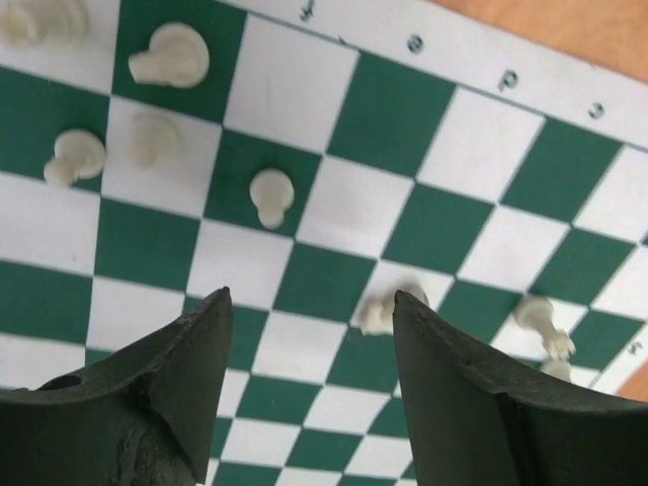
(1) If you measured from the camera, would the spot at [48, 166] or the spot at [352, 430] be closer? Reply in plain English.
Solution: The spot at [48, 166] is nearer.
(2) What is the distance between the camera and the spot at [150, 39] (meters)? A rough figure will do. Reply in plain English.
Solution: Roughly 0.14 m.
(3) How much farther off is the spot at [3, 354] than the spot at [547, 51] (meters)? A rough figure will do. Reply in plain English.
Solution: Approximately 0.04 m.
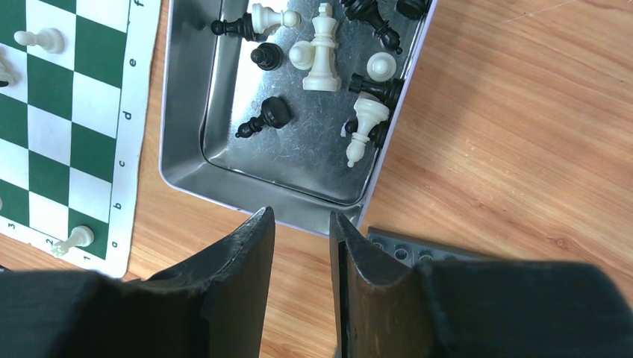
(4) If you measured from the camera, would the spot at [528, 209] or the spot at [193, 270] be closer? Reply in plain English.
Solution: The spot at [193, 270] is nearer.
(5) What is the distance between the camera and the spot at [42, 73] (meters)? A rough figure will do. Reply in plain English.
Solution: Roughly 0.23 m.
(6) How much farther off is the spot at [44, 178] than the spot at [201, 165] (meters)? A rough figure will do. Reply in plain English.
Solution: Approximately 0.04 m.
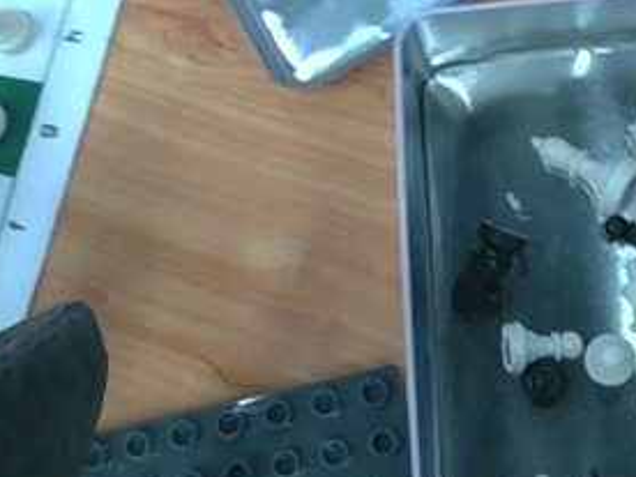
(7) If you measured from the camera, would the spot at [549, 19] or the spot at [176, 376] be closer? Reply in plain English.
Solution: The spot at [549, 19] is nearer.
(8) What is the distance between the camera and the spot at [614, 118] (meters)? A rough figure will do. Reply in plain English.
Solution: Roughly 0.32 m.
(9) How much farther off is the spot at [443, 91] than the spot at [413, 330] (meters)? A rough figure will do. Reply in plain English.
Solution: Approximately 0.04 m.
